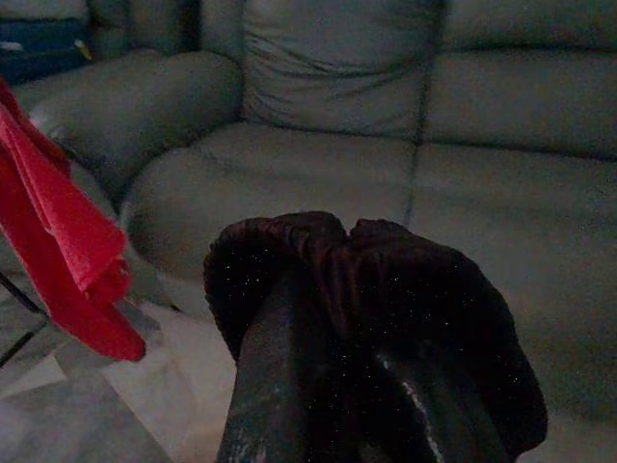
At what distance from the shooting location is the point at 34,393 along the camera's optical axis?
35.28 inches

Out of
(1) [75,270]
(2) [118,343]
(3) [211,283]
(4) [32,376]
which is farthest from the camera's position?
(4) [32,376]

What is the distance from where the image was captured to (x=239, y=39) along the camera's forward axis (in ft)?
3.478

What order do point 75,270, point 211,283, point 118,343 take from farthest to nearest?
point 118,343
point 75,270
point 211,283

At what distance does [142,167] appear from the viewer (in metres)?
0.787

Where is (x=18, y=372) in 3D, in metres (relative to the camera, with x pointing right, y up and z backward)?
(-0.711, -0.339, -0.941)

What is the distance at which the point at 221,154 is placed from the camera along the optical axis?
34.46 inches

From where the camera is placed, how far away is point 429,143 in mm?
987

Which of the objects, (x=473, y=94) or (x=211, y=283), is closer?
(x=211, y=283)

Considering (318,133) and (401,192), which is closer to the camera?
(401,192)

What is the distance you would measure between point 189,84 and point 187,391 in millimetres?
720

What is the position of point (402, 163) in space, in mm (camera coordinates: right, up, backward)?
(201, 153, -861)

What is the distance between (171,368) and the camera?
936 millimetres

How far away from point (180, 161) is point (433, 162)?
55.1 centimetres

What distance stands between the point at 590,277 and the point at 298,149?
60.9 centimetres

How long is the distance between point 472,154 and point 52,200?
0.840 m

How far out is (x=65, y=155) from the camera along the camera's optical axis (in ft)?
2.367

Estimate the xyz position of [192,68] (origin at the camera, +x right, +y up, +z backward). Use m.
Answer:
(-0.297, 0.408, -0.965)

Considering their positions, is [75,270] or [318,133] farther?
[318,133]

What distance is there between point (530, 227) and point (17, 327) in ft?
4.141

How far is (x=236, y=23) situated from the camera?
104.4 centimetres

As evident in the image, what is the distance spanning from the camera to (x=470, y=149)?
951 mm

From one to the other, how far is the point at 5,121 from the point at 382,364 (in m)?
0.539
